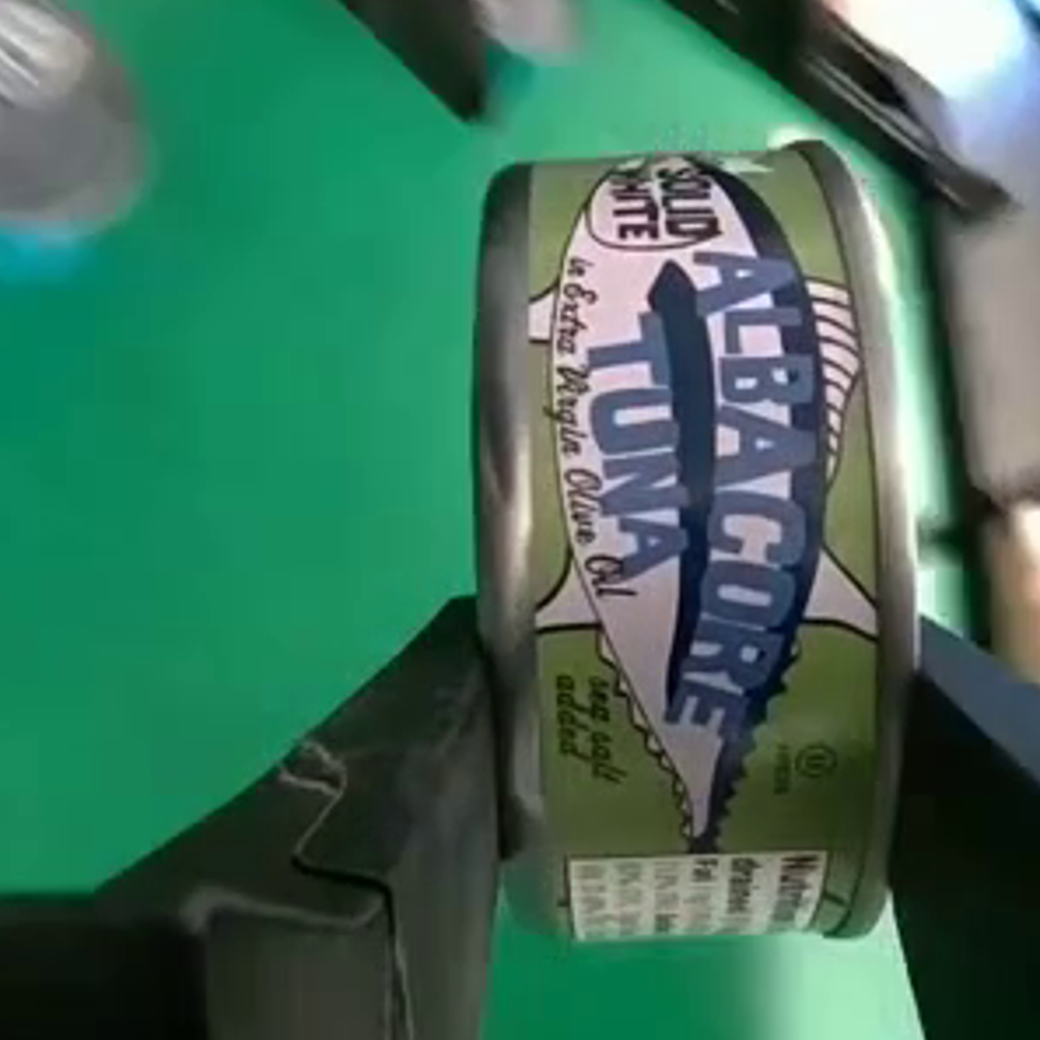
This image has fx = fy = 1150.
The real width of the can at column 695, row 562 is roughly 3.3 centimeters.
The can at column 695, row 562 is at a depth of 8.8 centimeters.
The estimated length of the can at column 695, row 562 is 6.8 centimeters.
